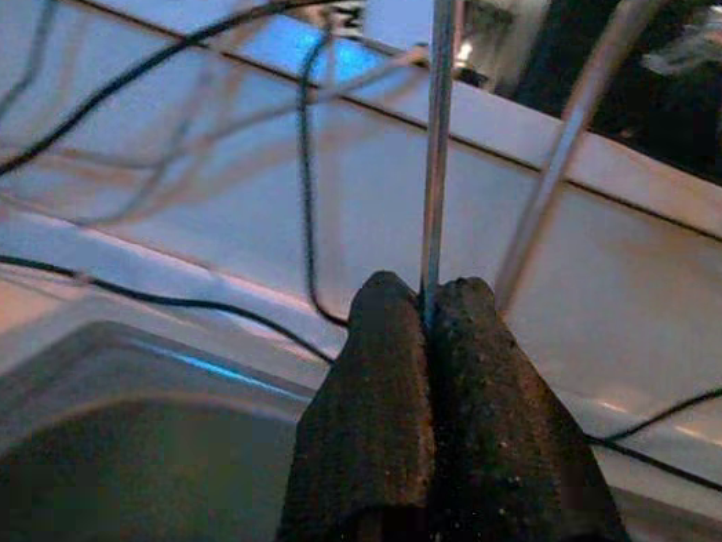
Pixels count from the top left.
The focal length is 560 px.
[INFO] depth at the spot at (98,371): 13.4 inches.
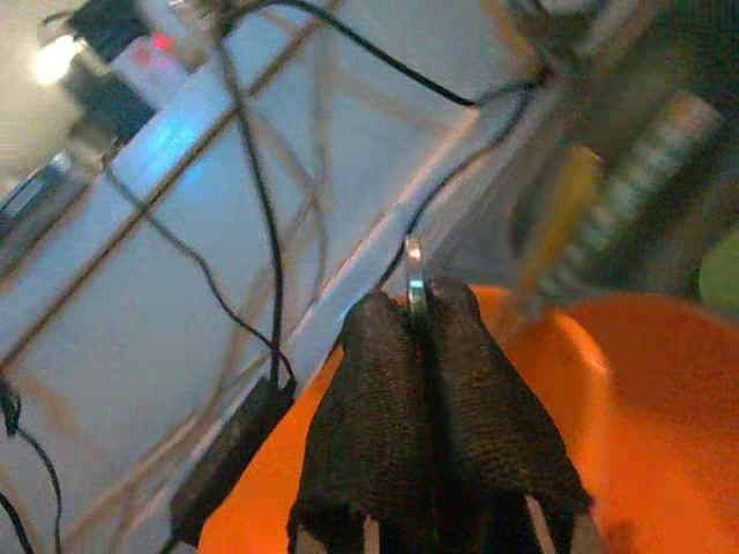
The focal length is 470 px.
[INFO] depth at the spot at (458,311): 3.2 inches.
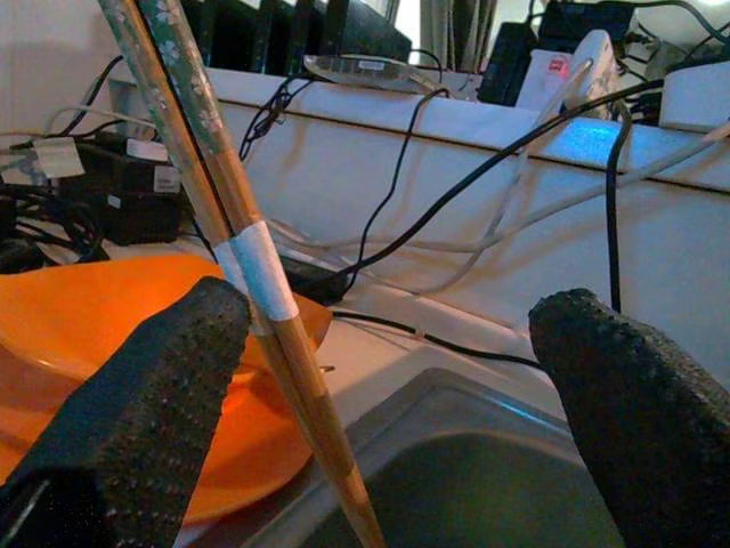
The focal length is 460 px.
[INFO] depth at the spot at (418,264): 18.8 inches.
